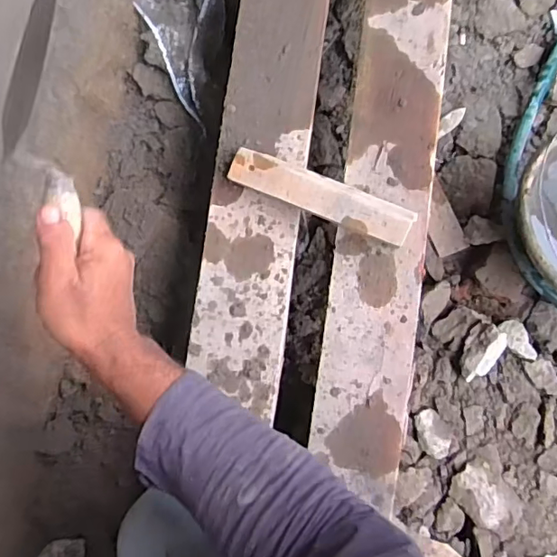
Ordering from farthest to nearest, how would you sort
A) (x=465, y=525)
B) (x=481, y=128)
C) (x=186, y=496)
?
(x=481, y=128)
(x=465, y=525)
(x=186, y=496)

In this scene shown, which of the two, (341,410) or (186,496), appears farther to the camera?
(341,410)

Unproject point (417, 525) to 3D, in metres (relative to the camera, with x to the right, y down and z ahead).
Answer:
(0.191, 0.331, 0.720)

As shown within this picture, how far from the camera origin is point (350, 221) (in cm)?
59.9

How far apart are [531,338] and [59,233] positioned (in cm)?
65.6

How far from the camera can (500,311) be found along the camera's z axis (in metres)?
0.798

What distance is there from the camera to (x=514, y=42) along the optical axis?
80.7 cm

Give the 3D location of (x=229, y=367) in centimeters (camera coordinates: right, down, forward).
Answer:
(-5.4, 10.5, 65.9)

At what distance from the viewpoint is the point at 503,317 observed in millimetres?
798

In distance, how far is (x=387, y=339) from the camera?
0.619 m

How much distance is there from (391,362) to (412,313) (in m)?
0.062

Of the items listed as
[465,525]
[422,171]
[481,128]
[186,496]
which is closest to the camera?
[186,496]

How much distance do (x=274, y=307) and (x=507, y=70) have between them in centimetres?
57.6

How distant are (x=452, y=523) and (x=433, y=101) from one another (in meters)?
0.552

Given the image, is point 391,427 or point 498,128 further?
point 498,128

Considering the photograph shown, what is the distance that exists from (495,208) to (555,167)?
0.460 feet

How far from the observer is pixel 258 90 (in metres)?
0.650

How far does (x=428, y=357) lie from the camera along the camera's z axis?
0.773 meters

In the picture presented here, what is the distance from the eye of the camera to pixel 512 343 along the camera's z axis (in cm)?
74.4

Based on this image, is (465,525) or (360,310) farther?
(465,525)

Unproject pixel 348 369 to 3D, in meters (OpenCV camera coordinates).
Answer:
(0.087, 0.108, 0.635)

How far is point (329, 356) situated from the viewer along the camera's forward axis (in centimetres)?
64.2

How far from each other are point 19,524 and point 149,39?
2.309 ft
